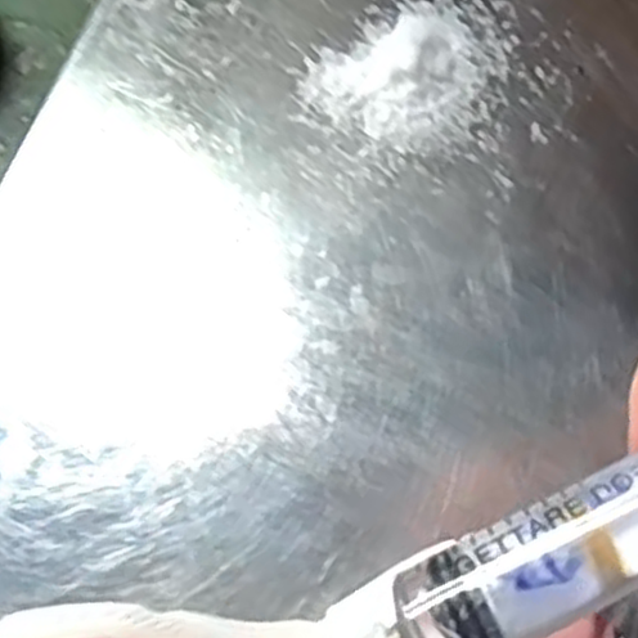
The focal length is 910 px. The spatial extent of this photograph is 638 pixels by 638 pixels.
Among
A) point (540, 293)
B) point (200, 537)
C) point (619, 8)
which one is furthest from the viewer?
point (619, 8)

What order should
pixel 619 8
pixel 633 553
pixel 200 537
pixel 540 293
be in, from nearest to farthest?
pixel 633 553
pixel 200 537
pixel 540 293
pixel 619 8

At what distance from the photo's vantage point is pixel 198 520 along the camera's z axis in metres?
0.27

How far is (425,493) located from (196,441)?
0.07 m

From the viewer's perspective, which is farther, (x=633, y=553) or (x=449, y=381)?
(x=449, y=381)

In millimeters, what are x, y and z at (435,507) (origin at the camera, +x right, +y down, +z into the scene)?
(35, 56, 275)

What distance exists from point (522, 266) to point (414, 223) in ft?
0.13

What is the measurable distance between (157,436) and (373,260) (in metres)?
0.09

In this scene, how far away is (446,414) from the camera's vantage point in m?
0.29

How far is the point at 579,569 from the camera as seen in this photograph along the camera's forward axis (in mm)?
124

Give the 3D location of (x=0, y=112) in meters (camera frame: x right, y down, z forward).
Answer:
(-0.119, -0.078, 0.346)

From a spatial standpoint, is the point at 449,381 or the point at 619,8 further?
the point at 619,8

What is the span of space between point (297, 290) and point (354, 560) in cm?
8.5

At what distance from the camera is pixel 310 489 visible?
0.28m

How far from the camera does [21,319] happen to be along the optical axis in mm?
288

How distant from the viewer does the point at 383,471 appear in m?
0.28

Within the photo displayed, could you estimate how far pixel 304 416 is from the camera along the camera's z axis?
0.28m

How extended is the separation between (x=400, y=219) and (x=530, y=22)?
10.0cm

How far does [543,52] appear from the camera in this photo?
0.34 meters

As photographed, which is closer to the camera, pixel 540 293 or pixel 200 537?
pixel 200 537

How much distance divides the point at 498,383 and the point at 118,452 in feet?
0.39

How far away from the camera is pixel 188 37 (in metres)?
0.33

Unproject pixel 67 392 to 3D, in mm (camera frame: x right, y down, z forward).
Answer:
(-75, 22, 280)
